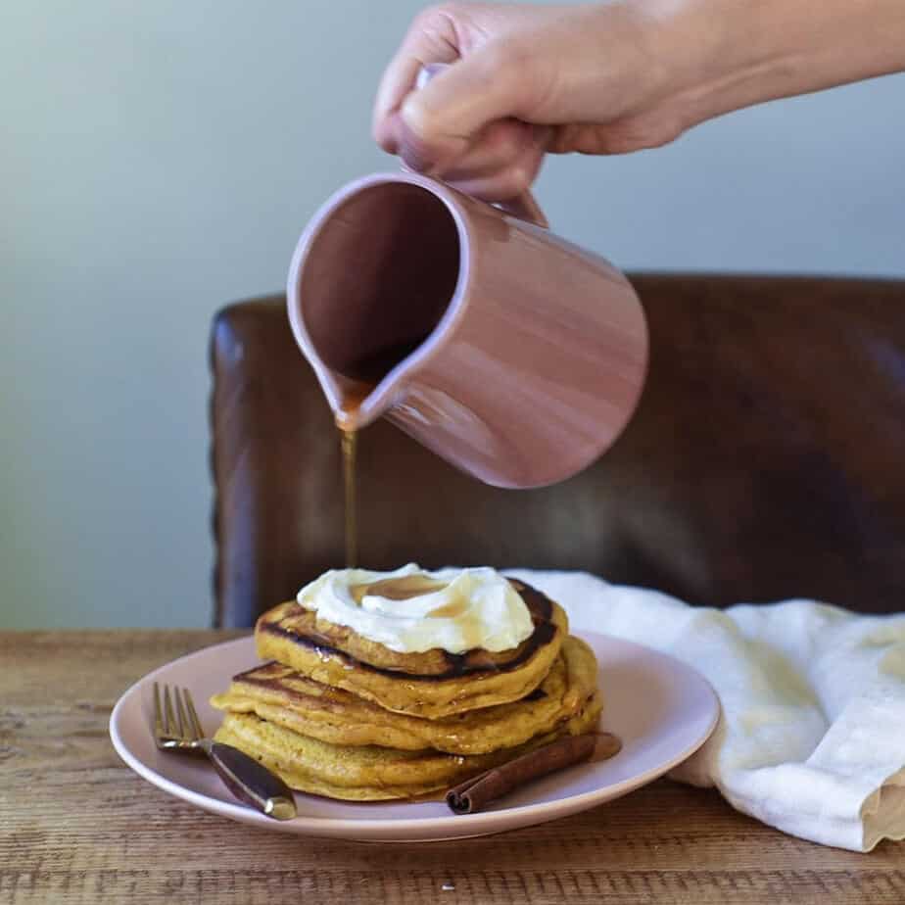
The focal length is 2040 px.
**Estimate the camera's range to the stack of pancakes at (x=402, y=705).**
About 70.2 cm.

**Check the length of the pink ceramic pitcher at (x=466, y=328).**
About 13.0 cm.

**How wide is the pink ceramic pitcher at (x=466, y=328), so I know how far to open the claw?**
About 9.0 cm.

